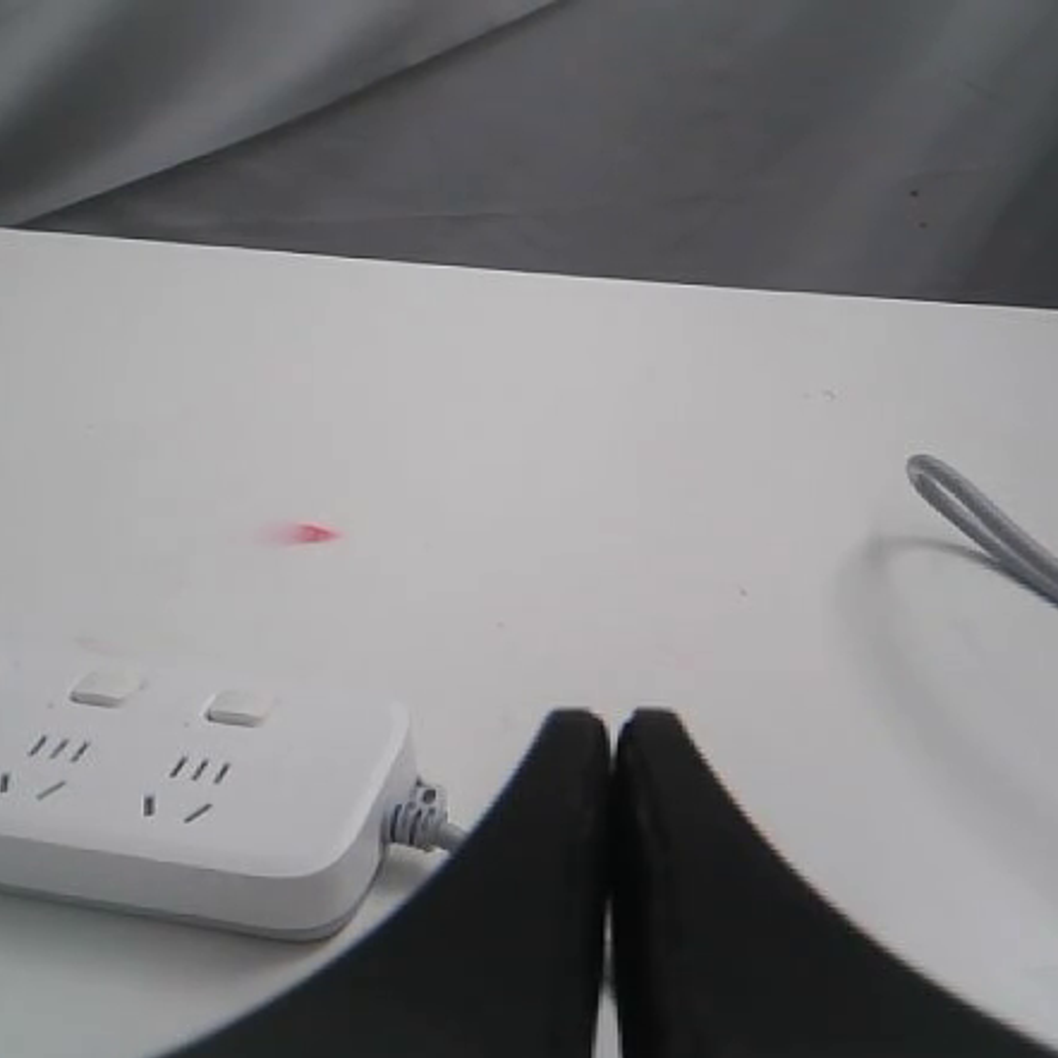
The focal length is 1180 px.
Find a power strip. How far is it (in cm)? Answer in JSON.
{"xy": [192, 795], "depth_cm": 31.5}
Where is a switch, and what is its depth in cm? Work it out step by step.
Pixel: (106, 688)
Opposite edges: (75, 688), (140, 688)
Apparent span = 140 - 75 = 65 px
Physical span: about 1.9 cm
Depth = focal length * physical span / apparent span = 1180 * 1.9 / 65 = 34.5 cm
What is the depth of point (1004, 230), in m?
1.190
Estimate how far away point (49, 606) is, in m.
0.432
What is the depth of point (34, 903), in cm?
32.3
